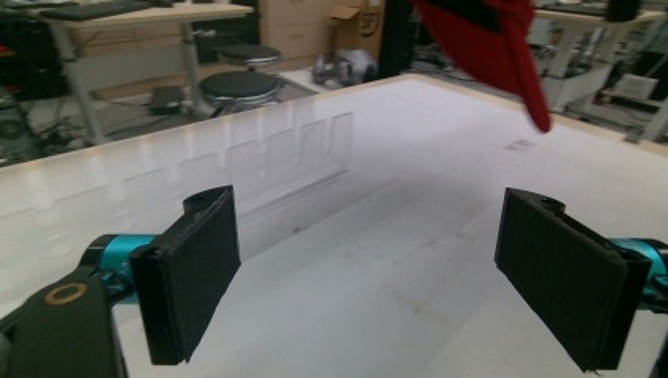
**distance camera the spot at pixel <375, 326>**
8.7in

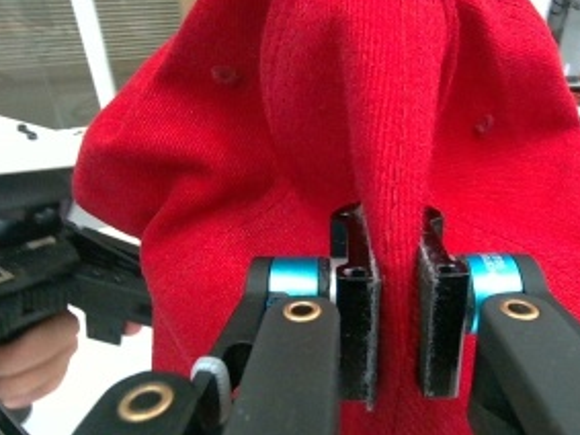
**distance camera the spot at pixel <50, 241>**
9.0in

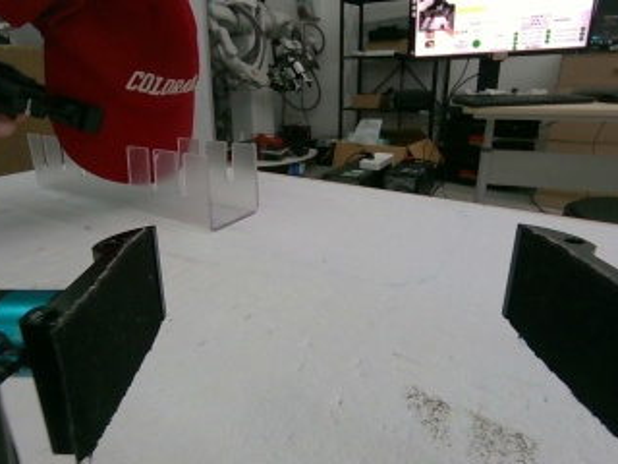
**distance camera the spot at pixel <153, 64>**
13.5in

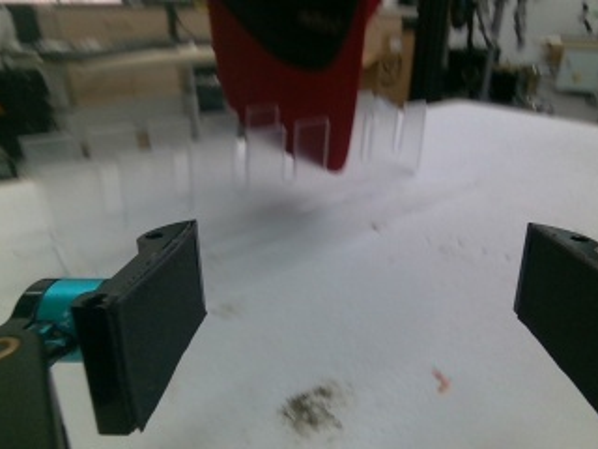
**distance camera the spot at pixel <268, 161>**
10.8in

